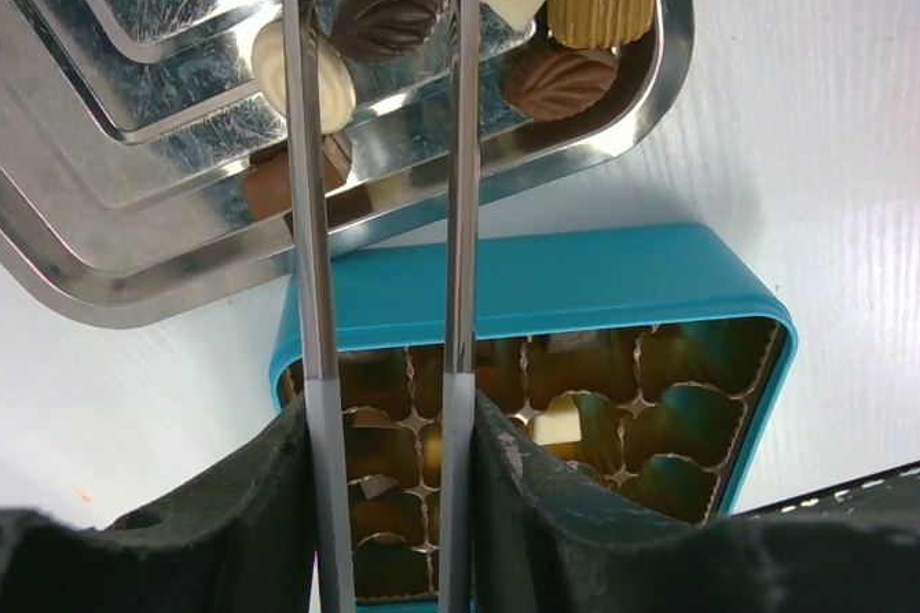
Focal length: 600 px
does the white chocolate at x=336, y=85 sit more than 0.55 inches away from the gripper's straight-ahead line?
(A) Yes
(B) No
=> (A) Yes
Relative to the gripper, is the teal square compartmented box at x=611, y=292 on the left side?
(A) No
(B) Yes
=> (A) No
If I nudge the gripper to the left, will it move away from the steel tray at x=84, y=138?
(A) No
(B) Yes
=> (A) No
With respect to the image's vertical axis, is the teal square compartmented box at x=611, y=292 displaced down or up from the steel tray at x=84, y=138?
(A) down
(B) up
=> (A) down
